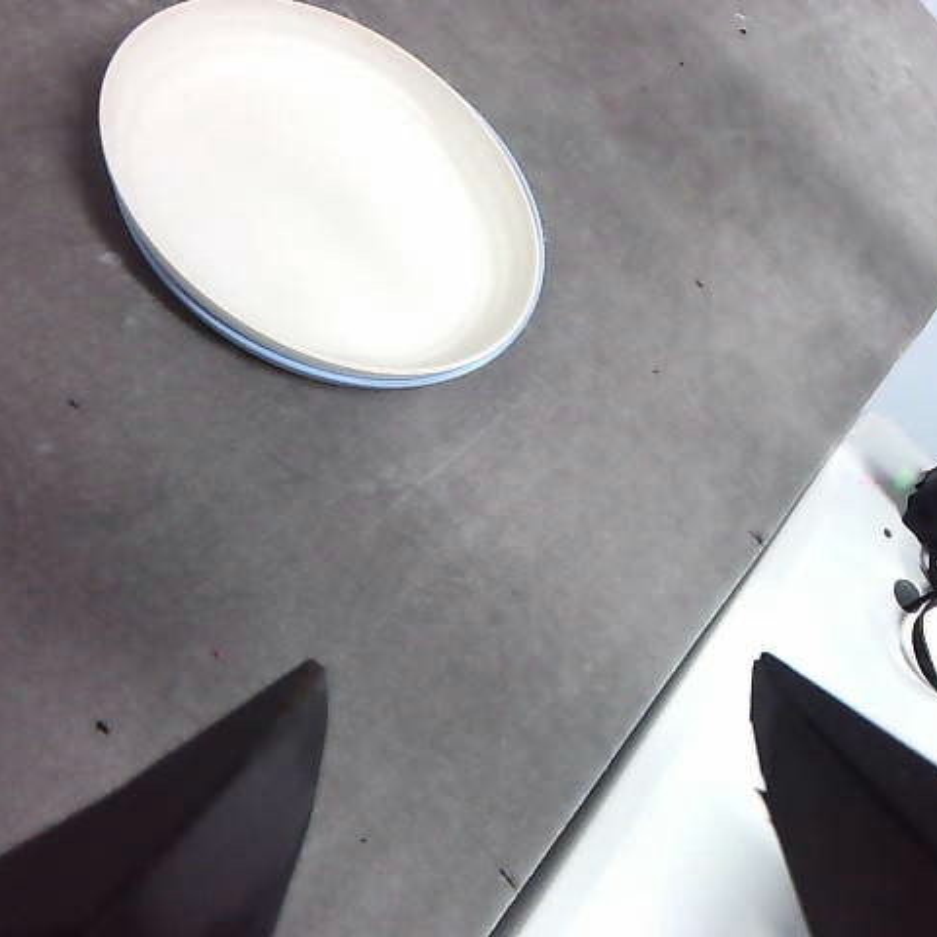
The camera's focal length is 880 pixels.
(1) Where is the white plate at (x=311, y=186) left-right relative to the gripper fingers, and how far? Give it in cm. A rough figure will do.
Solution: I'd say 11 centimetres left.
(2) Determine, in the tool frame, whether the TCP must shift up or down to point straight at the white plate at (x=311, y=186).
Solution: Go up.
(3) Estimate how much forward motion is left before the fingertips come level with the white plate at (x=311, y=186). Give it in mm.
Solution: Still 340 millimetres.
